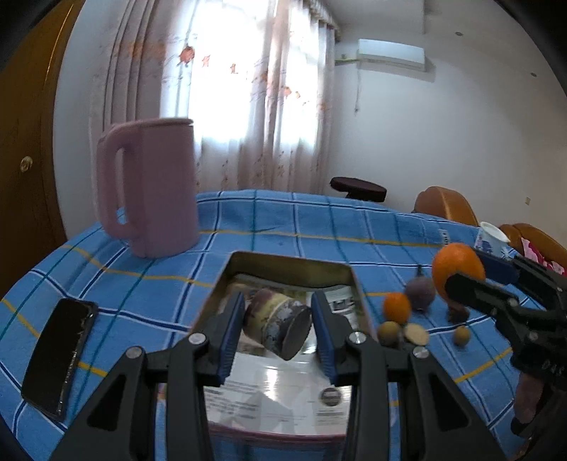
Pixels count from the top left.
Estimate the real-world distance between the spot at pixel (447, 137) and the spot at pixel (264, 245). 265.3 centimetres.
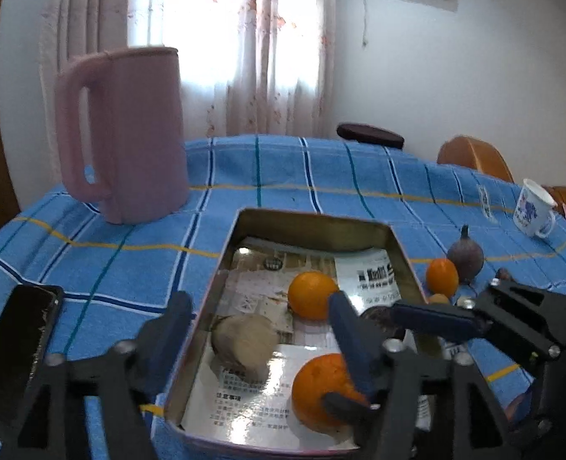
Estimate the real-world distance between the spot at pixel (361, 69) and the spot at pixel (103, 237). 264.7 centimetres.
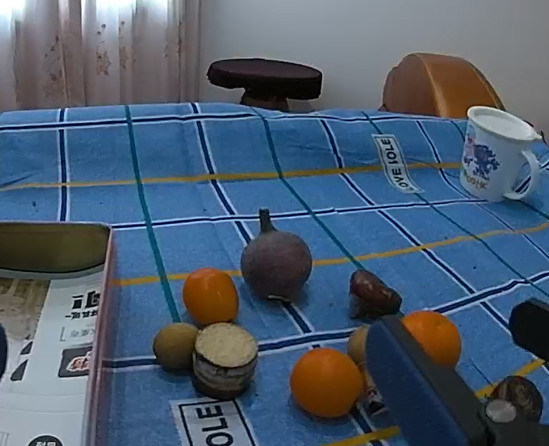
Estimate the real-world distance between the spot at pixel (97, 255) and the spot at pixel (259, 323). 12.2 centimetres.
